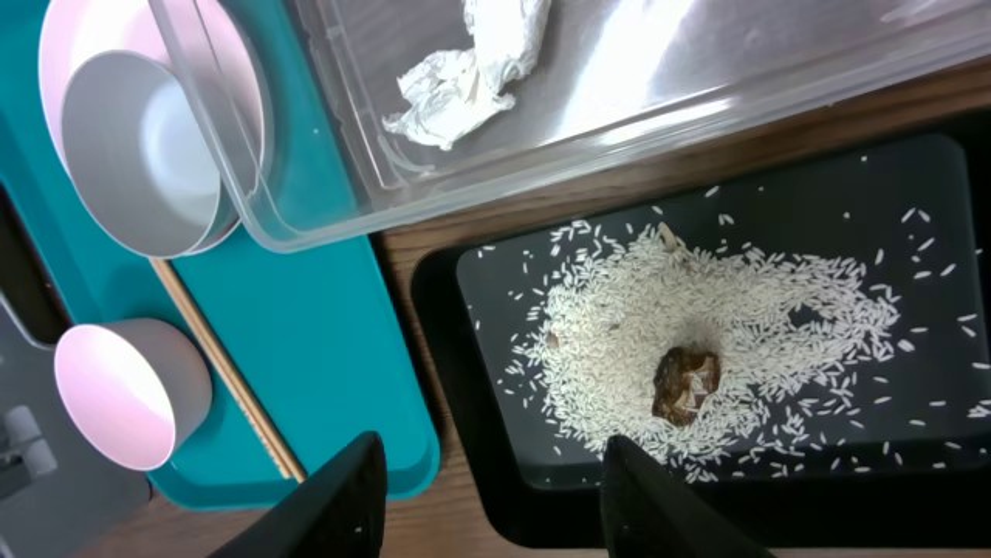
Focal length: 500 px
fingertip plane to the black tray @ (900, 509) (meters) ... 0.107
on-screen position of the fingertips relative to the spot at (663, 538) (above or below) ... above
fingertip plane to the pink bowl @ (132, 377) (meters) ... 0.256
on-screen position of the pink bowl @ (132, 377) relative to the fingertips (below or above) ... above
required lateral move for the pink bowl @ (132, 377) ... left
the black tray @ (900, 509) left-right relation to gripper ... right
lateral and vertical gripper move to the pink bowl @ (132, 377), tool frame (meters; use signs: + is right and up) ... (-0.290, -0.168)
